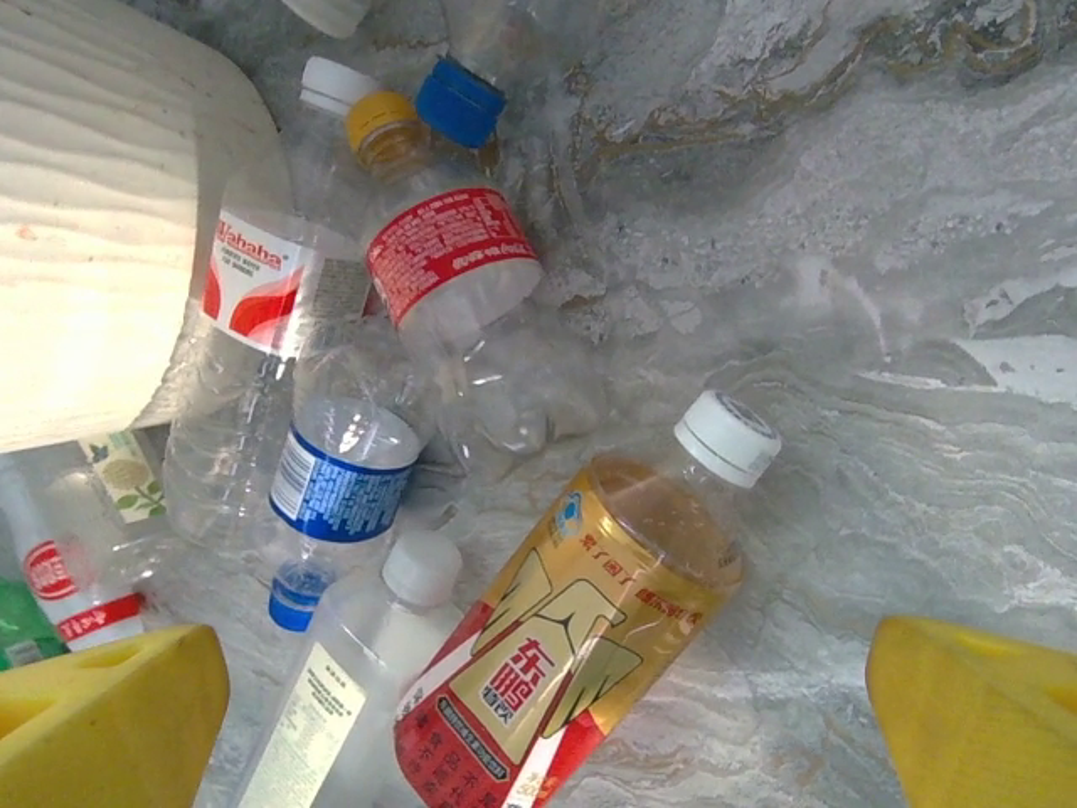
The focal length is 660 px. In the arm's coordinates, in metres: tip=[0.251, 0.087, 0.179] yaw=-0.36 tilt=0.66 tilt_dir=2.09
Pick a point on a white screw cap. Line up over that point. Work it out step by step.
White screw cap: pixel (719, 430)
Spot straight below the gripper: (780, 484)
Error right in the image ≈ -0.010 m
Error up in the image ≈ 0.023 m
Image right, in the arm's axes = (cos(yaw), sin(yaw)) = (cos(-0.36), sin(-0.36)) = (0.936, -0.352)
Image up, in the arm's axes = (-sin(yaw), cos(yaw)) = (0.352, 0.936)
Move = error right × image right + error up × image up = -0.010 × (0.936, -0.352) + 0.023 × (0.352, 0.936) = (-0.001, 0.025) m
Target = tip + move = (0.251, 0.087) + (-0.001, 0.025) = (0.250, 0.112) m
Length of the move = √((-0.001)² + 0.025²) = 0.025 m
Lined up before moving (within 0.02 m)? 0.025 ≥ 0.02, so no
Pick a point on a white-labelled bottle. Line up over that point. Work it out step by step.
White-labelled bottle: pixel (286, 265)
Spot straight below the gripper: (780, 484)
Error right in the image ≈ -0.181 m
Error up in the image ≈ 0.089 m
Image right, in the arm's axes = (cos(yaw), sin(yaw)) = (cos(-0.36), sin(-0.36)) = (0.936, -0.352)
Image up, in the arm's axes = (-sin(yaw), cos(yaw)) = (0.352, 0.936)
Move = error right × image right + error up × image up = -0.181 × (0.936, -0.352) + 0.089 × (0.352, 0.936) = (-0.138, 0.147) m
Target = tip + move = (0.251, 0.087) + (-0.138, 0.147) = (0.113, 0.234) m
Length of the move = √((-0.138)² + 0.147²) = 0.202 m
Lined up before moving (within 0.02 m)? 0.202 ≥ 0.02, so no
